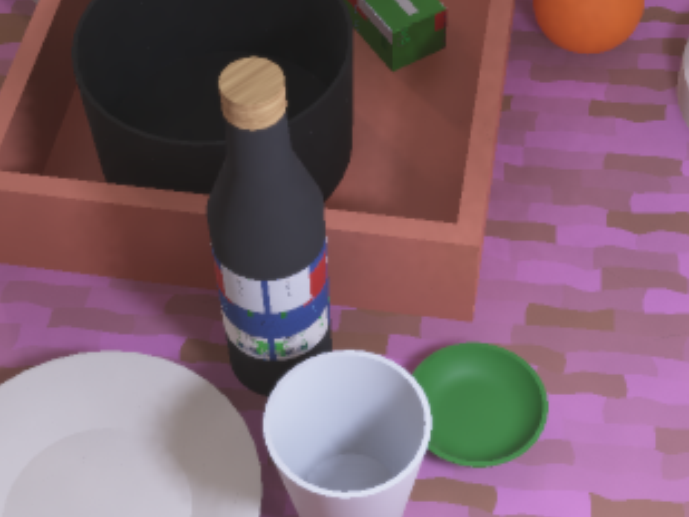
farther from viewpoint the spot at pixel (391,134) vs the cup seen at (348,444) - The spot at pixel (391,134)
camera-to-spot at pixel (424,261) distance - 81 cm
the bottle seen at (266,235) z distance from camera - 70 cm
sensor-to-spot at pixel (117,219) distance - 82 cm
